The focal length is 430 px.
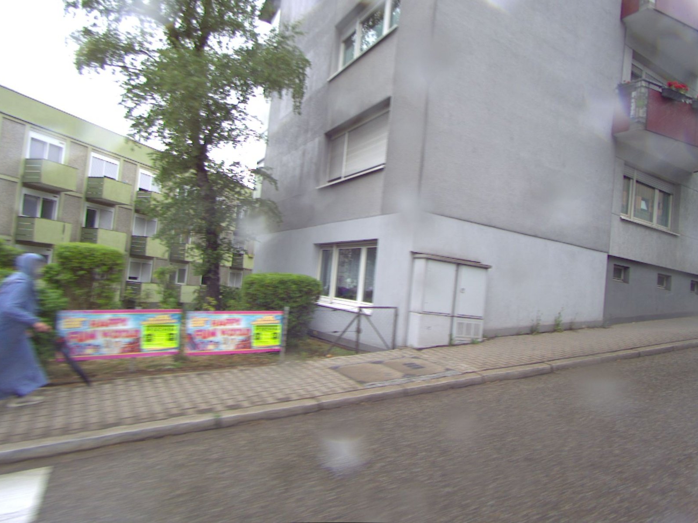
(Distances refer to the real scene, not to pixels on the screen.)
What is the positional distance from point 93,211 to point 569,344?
25.2 metres

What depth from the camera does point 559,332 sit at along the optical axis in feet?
30.3

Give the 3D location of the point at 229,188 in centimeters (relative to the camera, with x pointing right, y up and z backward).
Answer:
(-295, 174, -1054)

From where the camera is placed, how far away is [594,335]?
898 cm

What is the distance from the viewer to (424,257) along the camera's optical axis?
7.42m

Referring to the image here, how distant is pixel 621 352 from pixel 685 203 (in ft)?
25.4

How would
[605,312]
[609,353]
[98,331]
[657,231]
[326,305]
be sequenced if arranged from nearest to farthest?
1. [98,331]
2. [609,353]
3. [326,305]
4. [605,312]
5. [657,231]

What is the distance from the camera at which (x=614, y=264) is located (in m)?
11.5

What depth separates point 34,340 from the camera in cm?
427

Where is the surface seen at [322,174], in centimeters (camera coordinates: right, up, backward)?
(-69, 216, -1119)

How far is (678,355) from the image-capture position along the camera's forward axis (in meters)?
7.75

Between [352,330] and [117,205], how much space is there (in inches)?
881

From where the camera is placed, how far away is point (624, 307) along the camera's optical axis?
449 inches

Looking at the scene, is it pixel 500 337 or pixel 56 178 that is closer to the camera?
pixel 500 337

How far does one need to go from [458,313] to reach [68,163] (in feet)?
77.1

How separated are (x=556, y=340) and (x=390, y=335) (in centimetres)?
336

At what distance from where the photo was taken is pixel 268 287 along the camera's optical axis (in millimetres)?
7194

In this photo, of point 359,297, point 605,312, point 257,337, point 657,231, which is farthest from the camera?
point 657,231

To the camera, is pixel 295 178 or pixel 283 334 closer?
pixel 283 334

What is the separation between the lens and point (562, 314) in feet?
32.2

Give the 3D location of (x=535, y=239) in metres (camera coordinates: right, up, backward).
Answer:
(3.99, 0.45, -9.33)

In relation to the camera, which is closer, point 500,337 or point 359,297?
point 500,337

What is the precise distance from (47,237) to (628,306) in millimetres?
24114
